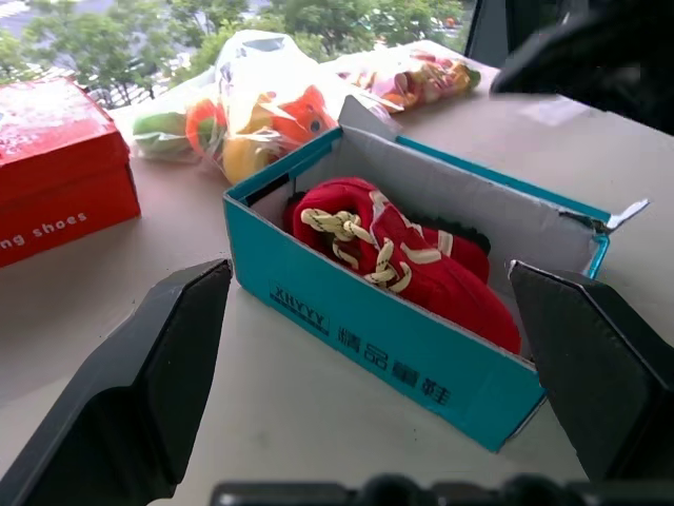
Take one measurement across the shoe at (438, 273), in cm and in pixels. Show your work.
Actual span ≈ 14.5 cm
Opposite edges: (305, 194), (512, 317)
Apparent span = √((512 − 305)² + (317 − 194)²) = 241 px
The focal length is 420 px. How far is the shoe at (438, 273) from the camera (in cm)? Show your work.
Distance = focal length × actual span / apparent span = 420 × 14.5 / 241 = 25.3 cm
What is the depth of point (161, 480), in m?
0.069
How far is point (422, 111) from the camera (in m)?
0.568
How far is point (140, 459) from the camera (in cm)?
6.6
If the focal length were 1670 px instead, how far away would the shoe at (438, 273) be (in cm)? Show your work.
Distance = focal length × actual span / apparent span = 1670 × 14.5 / 241 = 100.5 cm
